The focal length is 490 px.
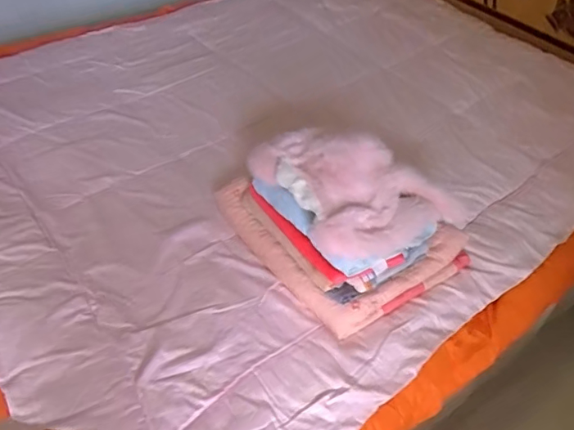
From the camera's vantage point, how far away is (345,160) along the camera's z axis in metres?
1.04

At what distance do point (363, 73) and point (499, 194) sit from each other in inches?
28.27

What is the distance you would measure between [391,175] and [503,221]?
17.14 inches

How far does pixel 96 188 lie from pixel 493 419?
4.774 ft

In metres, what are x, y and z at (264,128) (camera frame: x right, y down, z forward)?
(-0.071, -0.276, 1.581)

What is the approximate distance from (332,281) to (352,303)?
0.192ft

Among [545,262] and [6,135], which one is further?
[6,135]

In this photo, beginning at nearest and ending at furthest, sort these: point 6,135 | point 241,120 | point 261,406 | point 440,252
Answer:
1. point 261,406
2. point 440,252
3. point 6,135
4. point 241,120

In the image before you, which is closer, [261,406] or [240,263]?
[261,406]

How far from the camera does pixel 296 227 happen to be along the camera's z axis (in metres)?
1.06

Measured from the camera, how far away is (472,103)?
165.7 cm

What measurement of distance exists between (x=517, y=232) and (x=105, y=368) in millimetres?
1020

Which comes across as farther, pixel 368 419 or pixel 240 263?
pixel 240 263

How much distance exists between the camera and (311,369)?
0.94 metres

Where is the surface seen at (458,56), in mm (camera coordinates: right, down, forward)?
(640, -592, 1847)

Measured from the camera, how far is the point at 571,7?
5.854 feet

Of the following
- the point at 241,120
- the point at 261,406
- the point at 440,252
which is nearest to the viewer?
the point at 261,406

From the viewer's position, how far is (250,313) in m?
1.02

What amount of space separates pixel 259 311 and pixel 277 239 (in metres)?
0.18

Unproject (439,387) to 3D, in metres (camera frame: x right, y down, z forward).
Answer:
(0.307, 0.348, 0.997)

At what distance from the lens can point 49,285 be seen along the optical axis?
103.8cm

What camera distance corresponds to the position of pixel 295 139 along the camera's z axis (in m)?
1.12

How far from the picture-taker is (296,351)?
0.97 m
